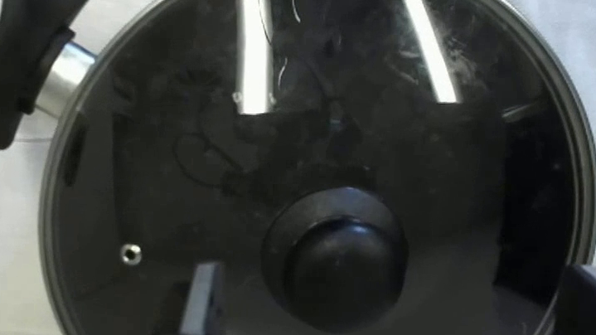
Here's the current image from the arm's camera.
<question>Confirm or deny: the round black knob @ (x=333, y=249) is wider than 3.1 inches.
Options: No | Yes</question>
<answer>No</answer>
